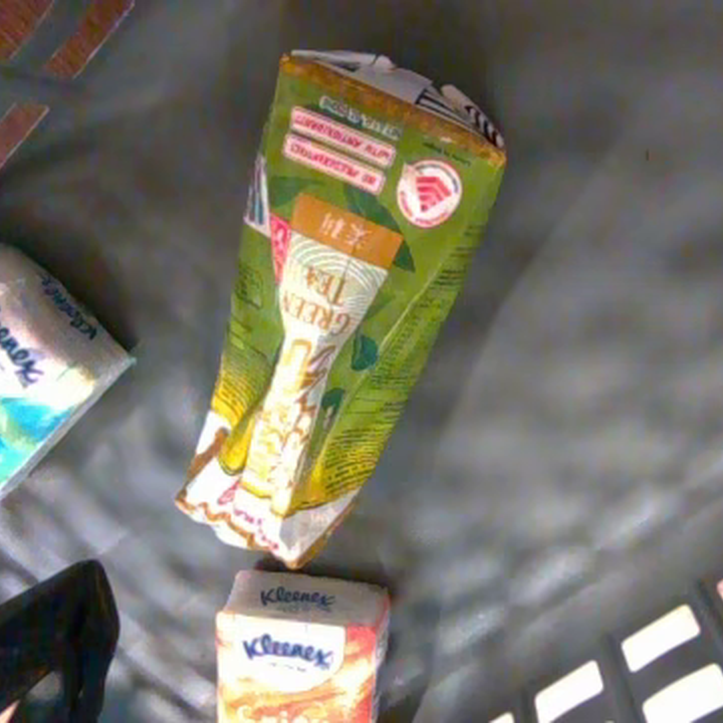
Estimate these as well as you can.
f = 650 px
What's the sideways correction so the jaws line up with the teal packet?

Left by 4.8 inches

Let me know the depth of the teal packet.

Approximately 7.1 inches

